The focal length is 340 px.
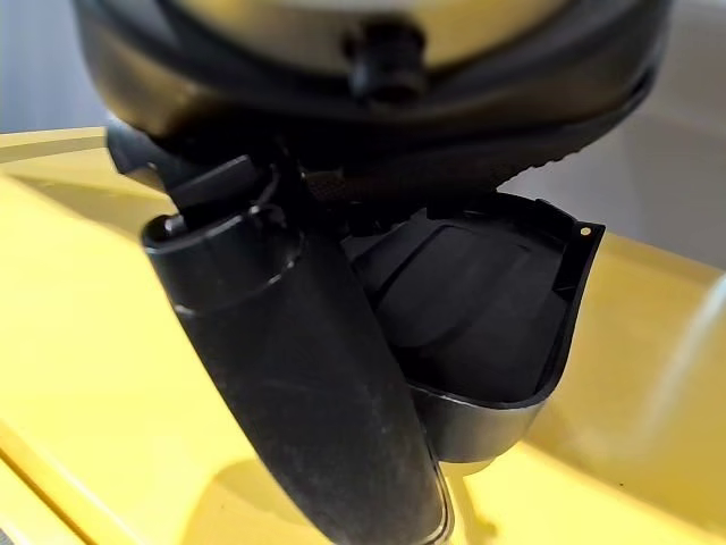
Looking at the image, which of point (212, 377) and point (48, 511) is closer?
point (212, 377)

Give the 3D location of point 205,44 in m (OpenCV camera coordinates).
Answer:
(-0.020, -0.031, 0.045)

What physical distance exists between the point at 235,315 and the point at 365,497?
0.142ft

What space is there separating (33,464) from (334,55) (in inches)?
6.25

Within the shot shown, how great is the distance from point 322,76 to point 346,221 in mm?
62

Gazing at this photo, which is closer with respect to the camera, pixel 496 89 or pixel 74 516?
pixel 496 89

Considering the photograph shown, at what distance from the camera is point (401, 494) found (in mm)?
70

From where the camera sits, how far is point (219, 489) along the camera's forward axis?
0.388 ft

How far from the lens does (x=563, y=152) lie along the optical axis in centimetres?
6.2

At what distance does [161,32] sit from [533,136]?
0.180 ft

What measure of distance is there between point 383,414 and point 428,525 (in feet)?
0.120

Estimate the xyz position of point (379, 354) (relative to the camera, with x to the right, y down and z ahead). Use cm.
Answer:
(0.3, 1.3, 6.4)

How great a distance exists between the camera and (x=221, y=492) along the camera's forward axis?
11.8cm

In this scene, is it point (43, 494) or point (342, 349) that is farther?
point (43, 494)

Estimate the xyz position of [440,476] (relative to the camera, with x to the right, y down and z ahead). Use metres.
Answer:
(0.020, 0.049, 0.088)

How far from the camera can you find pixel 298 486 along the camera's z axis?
0.203 ft

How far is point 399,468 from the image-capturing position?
68 millimetres

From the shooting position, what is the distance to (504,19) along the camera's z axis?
4.3 centimetres

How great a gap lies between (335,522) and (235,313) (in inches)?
1.82

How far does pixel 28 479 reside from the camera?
0.365 ft

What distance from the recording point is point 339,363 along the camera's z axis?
0.057 metres
